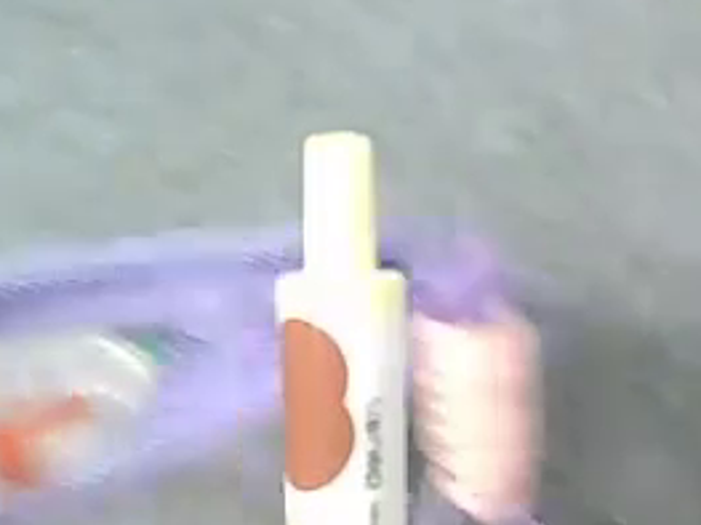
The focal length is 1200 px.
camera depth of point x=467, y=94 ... 43 cm
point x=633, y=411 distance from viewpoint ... 36 cm
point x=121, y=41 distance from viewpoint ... 47 cm
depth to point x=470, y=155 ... 41 cm
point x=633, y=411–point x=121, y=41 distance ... 24 cm
